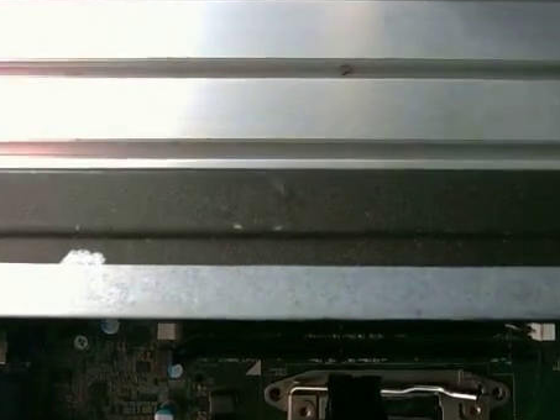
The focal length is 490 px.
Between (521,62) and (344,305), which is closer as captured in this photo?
(344,305)

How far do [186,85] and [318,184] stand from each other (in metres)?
0.197

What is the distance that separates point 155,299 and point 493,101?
215 mm

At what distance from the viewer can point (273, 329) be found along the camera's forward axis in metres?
0.207

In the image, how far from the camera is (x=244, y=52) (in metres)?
0.241

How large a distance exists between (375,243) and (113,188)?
0.033 meters

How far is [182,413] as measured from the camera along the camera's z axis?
0.686 feet

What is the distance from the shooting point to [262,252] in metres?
0.061

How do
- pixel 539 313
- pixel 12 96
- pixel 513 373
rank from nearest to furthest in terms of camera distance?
pixel 539 313 < pixel 513 373 < pixel 12 96

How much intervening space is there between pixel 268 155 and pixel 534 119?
0.424 ft

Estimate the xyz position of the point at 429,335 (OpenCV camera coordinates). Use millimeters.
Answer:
(63, 53, 201)

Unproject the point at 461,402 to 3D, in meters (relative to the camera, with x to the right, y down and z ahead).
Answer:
(0.075, 0.079, 0.195)

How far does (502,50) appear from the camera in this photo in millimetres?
231

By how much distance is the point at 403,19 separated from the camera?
0.236 meters

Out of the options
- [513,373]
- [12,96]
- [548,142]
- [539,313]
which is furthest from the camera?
[12,96]

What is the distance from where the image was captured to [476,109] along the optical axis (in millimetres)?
230

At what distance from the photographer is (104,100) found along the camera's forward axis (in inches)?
9.60

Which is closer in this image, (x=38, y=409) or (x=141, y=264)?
(x=141, y=264)

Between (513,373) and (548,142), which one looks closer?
(513,373)

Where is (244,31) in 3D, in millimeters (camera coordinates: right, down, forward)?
(-17, -87, 242)

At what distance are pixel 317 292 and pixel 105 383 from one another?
0.183 m

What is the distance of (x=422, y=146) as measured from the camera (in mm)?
231
